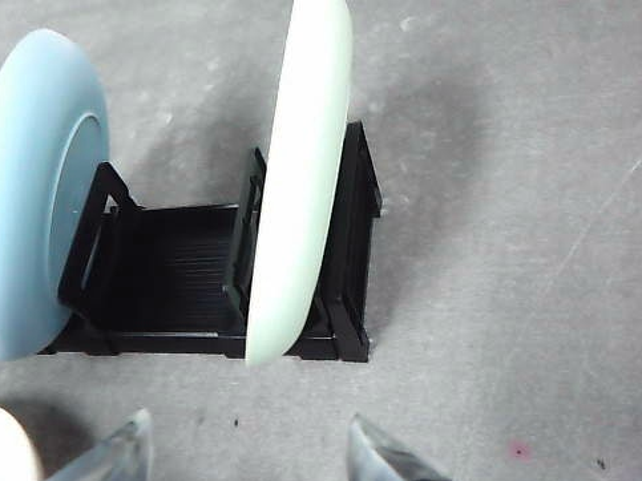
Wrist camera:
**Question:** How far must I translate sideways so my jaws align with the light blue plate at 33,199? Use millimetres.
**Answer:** 108 left

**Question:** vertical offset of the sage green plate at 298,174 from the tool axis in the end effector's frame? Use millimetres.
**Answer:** 41 up

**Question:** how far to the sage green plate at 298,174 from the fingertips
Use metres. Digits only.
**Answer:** 0.124

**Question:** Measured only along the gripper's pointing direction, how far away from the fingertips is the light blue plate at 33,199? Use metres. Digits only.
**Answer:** 0.188

